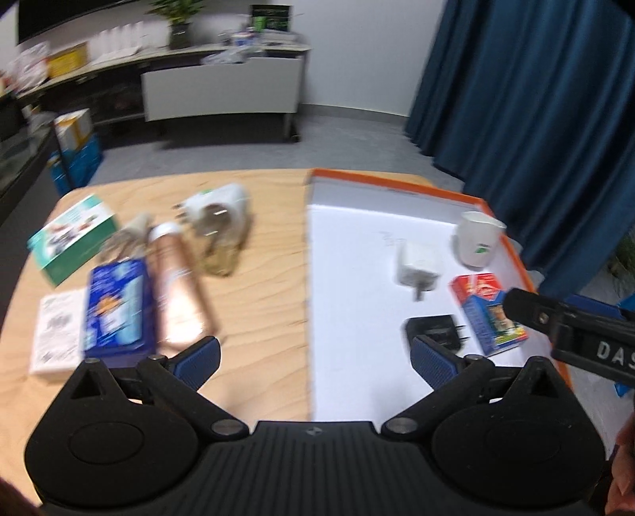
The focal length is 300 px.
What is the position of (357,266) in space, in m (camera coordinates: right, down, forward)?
(0.038, -0.006, 0.286)

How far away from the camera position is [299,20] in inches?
41.09

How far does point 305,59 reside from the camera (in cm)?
102.1

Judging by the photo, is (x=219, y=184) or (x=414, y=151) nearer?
(x=219, y=184)

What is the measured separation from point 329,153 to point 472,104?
707 millimetres

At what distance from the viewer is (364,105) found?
4.928 ft

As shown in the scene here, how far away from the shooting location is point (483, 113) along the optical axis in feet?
3.39

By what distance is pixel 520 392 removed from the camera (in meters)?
0.07

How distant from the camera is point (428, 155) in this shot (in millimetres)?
1414

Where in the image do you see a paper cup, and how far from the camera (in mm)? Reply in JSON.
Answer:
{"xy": [478, 240], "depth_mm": 284}

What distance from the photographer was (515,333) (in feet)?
0.78

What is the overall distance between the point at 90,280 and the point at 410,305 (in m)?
0.28

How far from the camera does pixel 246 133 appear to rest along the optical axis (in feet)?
4.05

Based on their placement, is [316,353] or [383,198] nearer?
[316,353]

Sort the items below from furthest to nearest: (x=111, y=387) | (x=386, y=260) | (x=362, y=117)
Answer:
(x=362, y=117)
(x=386, y=260)
(x=111, y=387)

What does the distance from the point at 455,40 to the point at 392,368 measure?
1505 millimetres

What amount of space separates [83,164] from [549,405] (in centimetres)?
132.3

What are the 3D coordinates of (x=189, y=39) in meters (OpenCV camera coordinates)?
(-0.535, -0.974, 0.863)

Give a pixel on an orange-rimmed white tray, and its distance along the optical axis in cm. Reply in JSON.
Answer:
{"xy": [349, 278], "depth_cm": 27.6}
